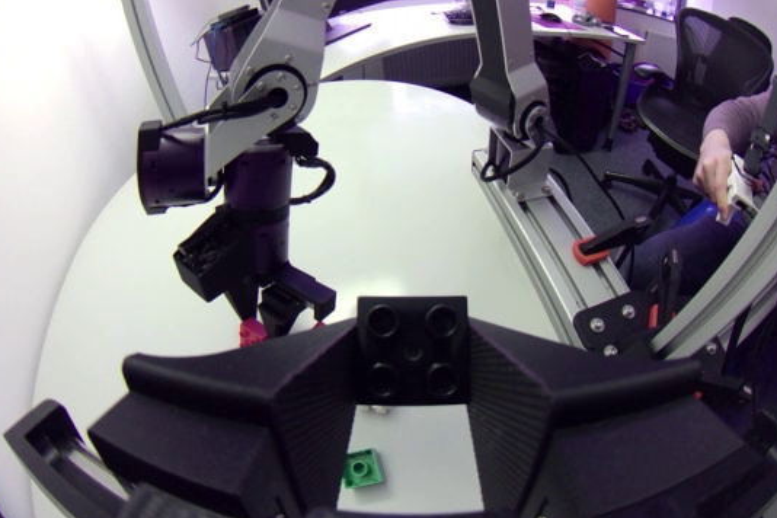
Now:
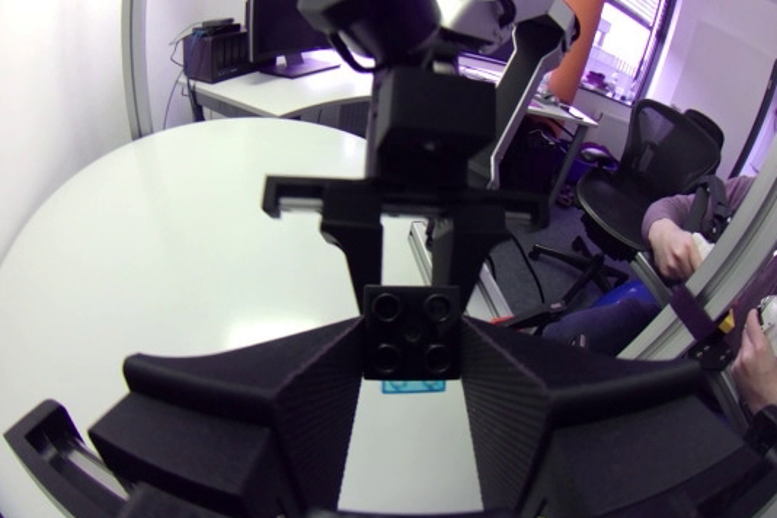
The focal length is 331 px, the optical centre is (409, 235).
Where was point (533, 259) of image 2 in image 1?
[606, 187]
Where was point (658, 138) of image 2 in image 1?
[707, 50]
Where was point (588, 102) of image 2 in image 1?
[630, 22]
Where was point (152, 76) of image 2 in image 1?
[179, 78]
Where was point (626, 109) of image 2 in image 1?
[669, 25]
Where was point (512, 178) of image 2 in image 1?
[571, 106]
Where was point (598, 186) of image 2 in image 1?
[659, 103]
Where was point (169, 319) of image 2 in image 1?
hidden
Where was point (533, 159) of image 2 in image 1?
[588, 84]
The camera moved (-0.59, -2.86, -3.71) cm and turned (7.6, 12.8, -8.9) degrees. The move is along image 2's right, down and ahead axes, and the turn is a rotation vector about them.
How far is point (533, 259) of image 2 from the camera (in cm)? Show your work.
Match in image 1: (606, 187)
Lens distortion: too large to triangulate
Depth ≈ 160.6 cm
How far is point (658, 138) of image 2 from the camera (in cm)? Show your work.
Match in image 1: (707, 50)
Lens distortion: too large to triangulate
Depth ≈ 118.7 cm
